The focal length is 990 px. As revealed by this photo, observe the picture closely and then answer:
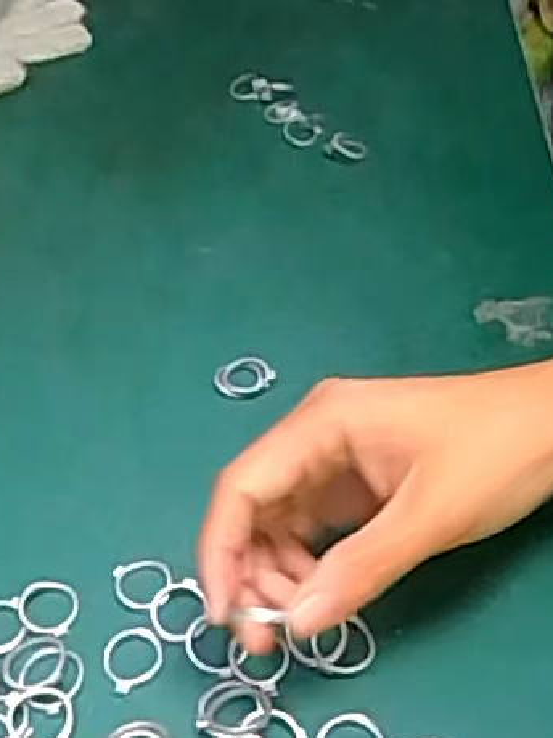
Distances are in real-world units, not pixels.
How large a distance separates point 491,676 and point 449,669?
0.045 ft

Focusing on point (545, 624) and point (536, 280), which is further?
point (536, 280)

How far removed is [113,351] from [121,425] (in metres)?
0.046

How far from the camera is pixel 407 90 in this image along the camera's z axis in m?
0.580

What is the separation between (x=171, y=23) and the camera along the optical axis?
0.666 meters

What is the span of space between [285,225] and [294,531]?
21.9 cm

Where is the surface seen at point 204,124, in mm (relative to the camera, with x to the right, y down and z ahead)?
(-42, -144, 586)

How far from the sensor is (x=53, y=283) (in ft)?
1.590

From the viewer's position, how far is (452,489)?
28.1 centimetres

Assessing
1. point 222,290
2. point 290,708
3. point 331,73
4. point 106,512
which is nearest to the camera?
point 290,708

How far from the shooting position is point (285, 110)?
0.578 metres

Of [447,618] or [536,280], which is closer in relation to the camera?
[447,618]

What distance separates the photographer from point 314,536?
0.334 m

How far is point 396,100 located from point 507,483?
343 millimetres

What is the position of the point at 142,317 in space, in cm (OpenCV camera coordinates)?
(-6.3, -2.4, 46.3)

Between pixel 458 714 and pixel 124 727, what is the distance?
0.107 m

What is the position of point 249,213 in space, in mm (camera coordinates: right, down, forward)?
(-14, -82, 520)

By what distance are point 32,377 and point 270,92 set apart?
25.0 centimetres

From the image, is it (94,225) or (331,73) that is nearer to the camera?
(94,225)

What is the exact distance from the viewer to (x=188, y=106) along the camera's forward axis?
1.970ft

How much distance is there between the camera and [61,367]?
44.1 cm

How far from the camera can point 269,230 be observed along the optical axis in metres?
0.511

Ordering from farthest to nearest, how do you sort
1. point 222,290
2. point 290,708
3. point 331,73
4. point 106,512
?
point 331,73
point 222,290
point 106,512
point 290,708
